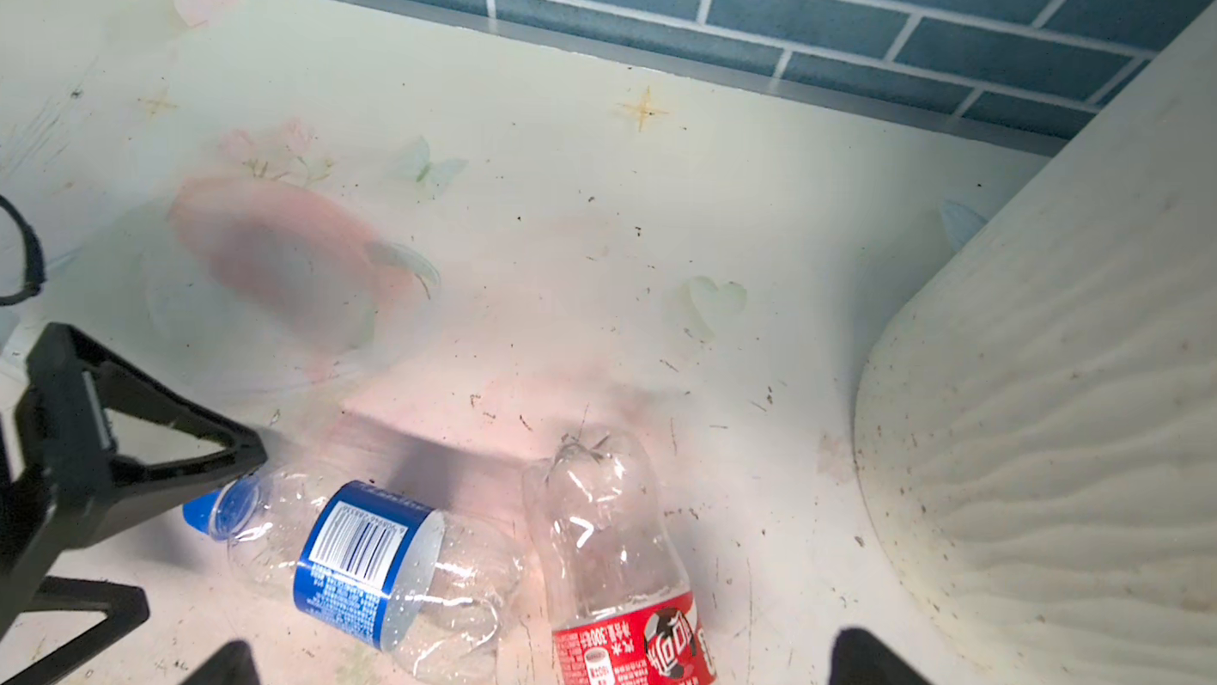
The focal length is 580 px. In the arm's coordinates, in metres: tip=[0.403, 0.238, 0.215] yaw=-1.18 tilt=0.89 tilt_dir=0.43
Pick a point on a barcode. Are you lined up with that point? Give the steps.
Barcode: pixel (355, 547)
Spot straight below the gripper: (549, 637)
Gap right in the picture ≈ -0.079 m
Gap up in the picture ≈ 0.031 m
Picture right, in the arm's axes = (cos(yaw), sin(yaw)) = (cos(-1.18), sin(-1.18)) = (0.381, -0.925)
Picture up, in the arm's axes = (-sin(yaw), cos(yaw)) = (0.925, 0.381)
Move = gap right × picture right + gap up × picture up = -0.079 × (0.381, -0.925) + 0.031 × (0.925, 0.381) = (-0.001, 0.085) m
Target = tip + move = (0.403, 0.238) + (-0.001, 0.085) = (0.402, 0.323) m
Distance to move = √((-0.001)² + 0.085²) = 0.085 m
Lined up (within 0.02 m)? 0.085 ≥ 0.02, so no
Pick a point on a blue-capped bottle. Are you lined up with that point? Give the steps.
Blue-capped bottle: pixel (400, 572)
Spot straight below the gripper: (549, 637)
Gap right in the picture ≈ -0.059 m
Gap up in the picture ≈ 0.022 m
Picture right, in the arm's axes = (cos(yaw), sin(yaw)) = (cos(-1.18), sin(-1.18)) = (0.381, -0.925)
Picture up, in the arm's axes = (-sin(yaw), cos(yaw)) = (0.925, 0.381)
Move = gap right × picture right + gap up × picture up = -0.059 × (0.381, -0.925) + 0.022 × (0.925, 0.381) = (-0.002, 0.063) m
Target = tip + move = (0.403, 0.238) + (-0.002, 0.063) = (0.401, 0.301) m
Distance to move = √((-0.002)² + 0.063²) = 0.063 m
Lined up (within 0.02 m)? 0.063 ≥ 0.02, so no
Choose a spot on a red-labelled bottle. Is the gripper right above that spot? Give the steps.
Red-labelled bottle: pixel (635, 669)
Spot straight below the gripper: (549, 637)
Gap right in the picture ≈ 0.032 m
Gap up in the picture ≈ -0.009 m
Picture right, in the arm's axes = (cos(yaw), sin(yaw)) = (cos(-1.18), sin(-1.18)) = (0.381, -0.925)
Picture up, in the arm's axes = (-sin(yaw), cos(yaw)) = (0.925, 0.381)
Move = gap right × picture right + gap up × picture up = 0.032 × (0.381, -0.925) + (-0.009) × (0.925, 0.381) = (0.004, -0.033) m
Target = tip + move = (0.403, 0.238) + (0.004, -0.033) = (0.407, 0.205) m
Distance to move = √(0.004² + (-0.033)²) = 0.033 m
Lined up (within 0.02 m)? 0.033 ≥ 0.02, so no
